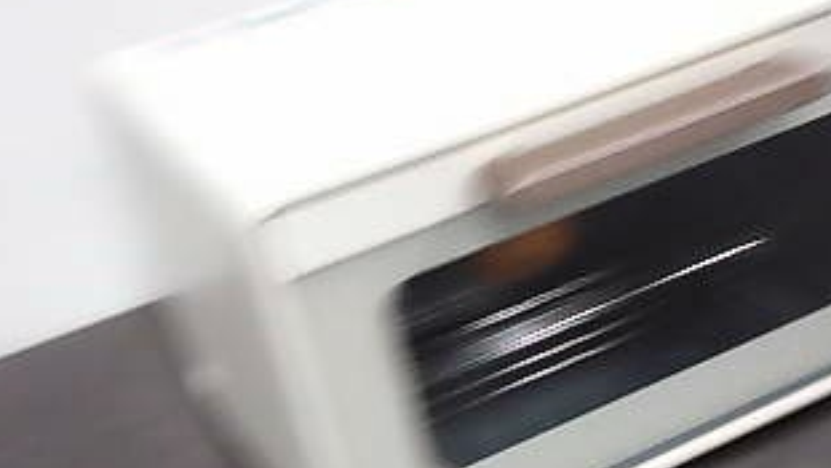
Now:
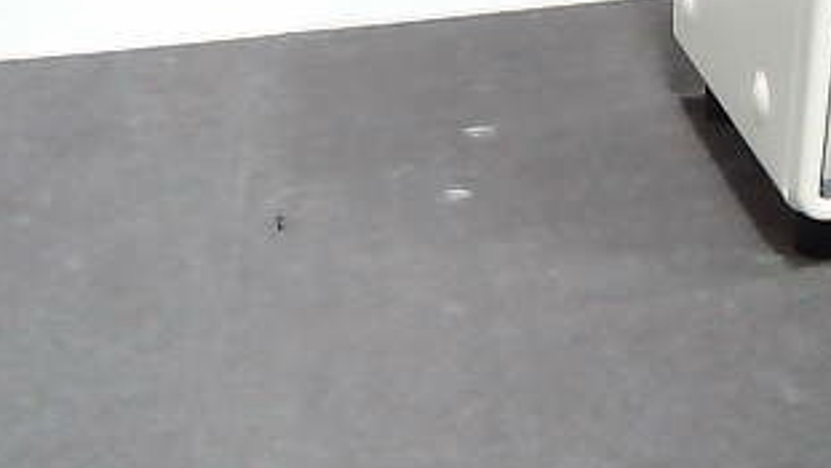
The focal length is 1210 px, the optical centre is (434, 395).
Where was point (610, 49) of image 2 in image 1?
[138, 381]
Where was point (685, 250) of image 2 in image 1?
out of view
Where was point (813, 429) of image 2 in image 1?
out of view
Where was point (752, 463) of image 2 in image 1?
out of view
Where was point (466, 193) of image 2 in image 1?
out of view
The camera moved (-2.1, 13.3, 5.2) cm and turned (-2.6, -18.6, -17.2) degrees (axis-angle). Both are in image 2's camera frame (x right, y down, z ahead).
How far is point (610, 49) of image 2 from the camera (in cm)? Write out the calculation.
In image 1: (138, 381)
Lens distortion: small
With the camera's turn undone = (138, 381) rotated by (2.6, 18.6, 17.2) degrees = (556, 300)
Parallax in y = 300 − 49 = 251 px
Pixels from centre = 300 − 395 = -95 px
Depth = (focal length × move down − pixels from centre × move ahead) / parallax = (1210 × 13.3 − (-95) × 5.2) / 251 = (16093 − (-494)) / 251 = 16587 / 251 = 66.1 cm
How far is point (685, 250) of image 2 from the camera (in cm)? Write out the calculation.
In image 1: out of view, so can't triangulate
Estimated depth ≈ 45.7 cm
